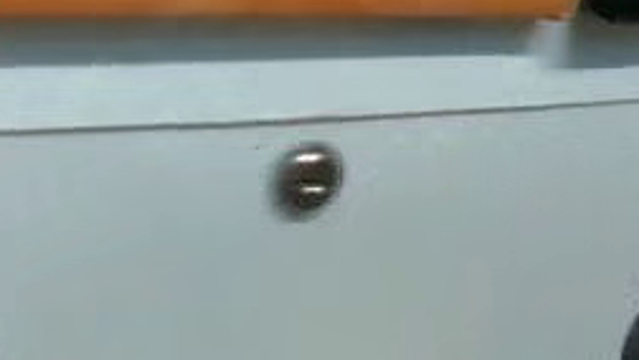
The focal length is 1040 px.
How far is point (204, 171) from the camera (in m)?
0.28
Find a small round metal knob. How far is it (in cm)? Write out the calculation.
Position in the image: (313, 171)
Edge pixels: (275, 180), (341, 180)
Size in the image = 341 - 275 = 66 px
Physical size: about 1.9 cm
Distance from the camera = focal length * physical size / size in the image = 1040 * 1.9 / 66 = 29.9 cm
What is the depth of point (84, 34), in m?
0.24
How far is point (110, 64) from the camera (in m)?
0.25
